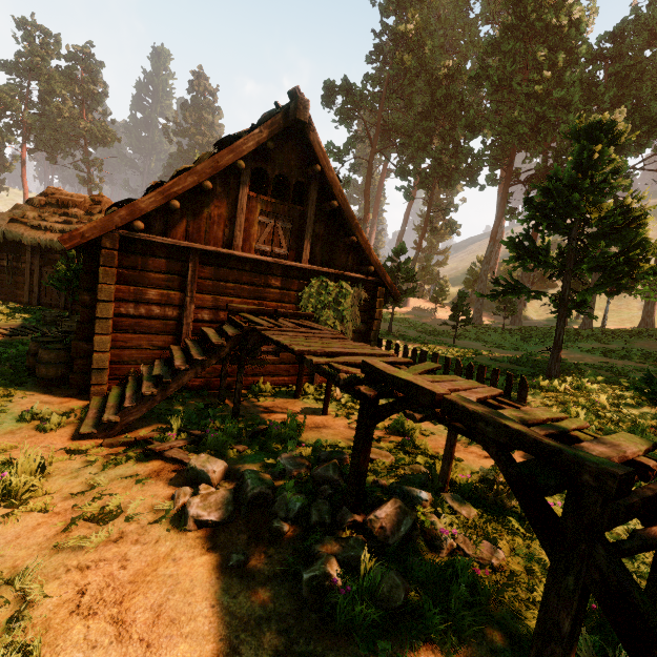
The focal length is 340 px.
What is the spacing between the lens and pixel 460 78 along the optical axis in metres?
32.0

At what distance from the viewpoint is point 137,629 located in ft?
8.47

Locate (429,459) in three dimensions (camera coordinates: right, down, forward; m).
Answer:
(1.66, 2.16, 5.55)

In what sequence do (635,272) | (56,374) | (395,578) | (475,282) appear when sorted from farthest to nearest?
(475,282)
(635,272)
(56,374)
(395,578)

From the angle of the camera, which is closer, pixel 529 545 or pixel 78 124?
pixel 529 545

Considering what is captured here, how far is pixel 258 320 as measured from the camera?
23.5ft

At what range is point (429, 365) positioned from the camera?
16.5 feet

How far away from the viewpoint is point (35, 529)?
3542 millimetres

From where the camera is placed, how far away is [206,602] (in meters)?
2.81

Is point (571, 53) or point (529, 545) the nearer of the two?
point (529, 545)

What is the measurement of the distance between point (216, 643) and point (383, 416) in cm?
218

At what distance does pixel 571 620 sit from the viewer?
5.88 feet

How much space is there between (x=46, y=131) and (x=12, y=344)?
65905mm

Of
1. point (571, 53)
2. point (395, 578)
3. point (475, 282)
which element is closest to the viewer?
point (395, 578)

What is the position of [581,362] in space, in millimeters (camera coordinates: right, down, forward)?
(13002, 1714, 17221)

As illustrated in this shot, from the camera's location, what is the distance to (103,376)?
7.43 meters

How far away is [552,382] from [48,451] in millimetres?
13234

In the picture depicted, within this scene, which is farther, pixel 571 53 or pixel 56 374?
pixel 571 53

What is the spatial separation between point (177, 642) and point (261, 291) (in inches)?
299

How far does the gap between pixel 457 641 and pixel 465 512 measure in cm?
155

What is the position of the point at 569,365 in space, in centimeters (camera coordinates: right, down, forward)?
(1064, 162, 1483)

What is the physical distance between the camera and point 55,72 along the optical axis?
177 ft

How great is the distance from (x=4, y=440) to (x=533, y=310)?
167 feet
